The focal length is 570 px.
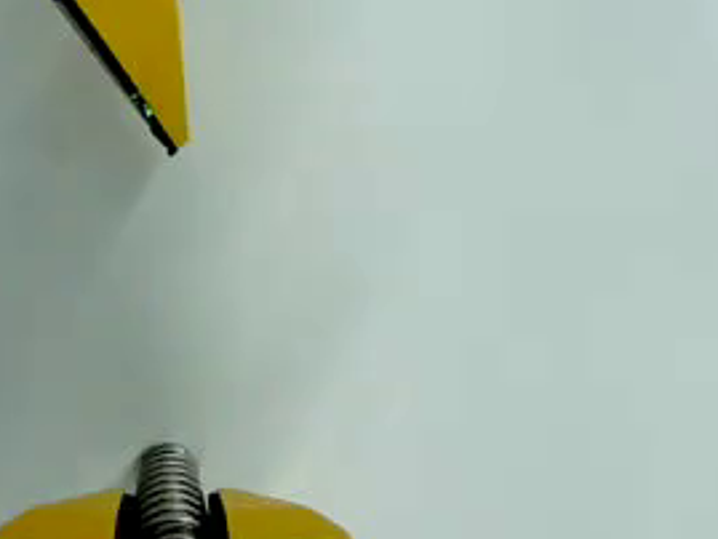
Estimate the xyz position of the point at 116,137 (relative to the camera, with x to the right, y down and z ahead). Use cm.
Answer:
(-6.7, -3.8, 14.5)

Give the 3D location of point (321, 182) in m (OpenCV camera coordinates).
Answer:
(-0.011, -0.026, 0.167)

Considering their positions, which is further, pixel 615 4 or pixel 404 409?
pixel 615 4

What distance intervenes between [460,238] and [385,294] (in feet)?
0.107

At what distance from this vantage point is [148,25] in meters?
0.100

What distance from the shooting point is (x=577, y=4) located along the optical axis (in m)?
0.219

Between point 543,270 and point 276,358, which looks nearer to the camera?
point 276,358

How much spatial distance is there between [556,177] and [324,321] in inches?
4.14

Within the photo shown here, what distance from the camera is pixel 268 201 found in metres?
0.160

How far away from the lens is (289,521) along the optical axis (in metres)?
0.095

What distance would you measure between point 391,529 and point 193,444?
72mm

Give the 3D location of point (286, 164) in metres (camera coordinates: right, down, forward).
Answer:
(-0.021, -0.031, 0.163)

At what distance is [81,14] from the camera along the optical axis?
0.092 meters

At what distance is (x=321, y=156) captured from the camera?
0.549 feet

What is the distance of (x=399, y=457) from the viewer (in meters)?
0.172

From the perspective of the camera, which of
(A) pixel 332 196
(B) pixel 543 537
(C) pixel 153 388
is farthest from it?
(B) pixel 543 537

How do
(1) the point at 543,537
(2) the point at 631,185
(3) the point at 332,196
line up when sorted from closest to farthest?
(3) the point at 332,196 → (1) the point at 543,537 → (2) the point at 631,185

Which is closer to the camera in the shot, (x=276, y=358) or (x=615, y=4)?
(x=276, y=358)

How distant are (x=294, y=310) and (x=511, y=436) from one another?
9.2cm

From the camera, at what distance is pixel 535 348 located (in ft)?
0.635

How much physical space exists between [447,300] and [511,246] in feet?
0.105

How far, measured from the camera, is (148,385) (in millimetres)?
145

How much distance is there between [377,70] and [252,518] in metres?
0.139
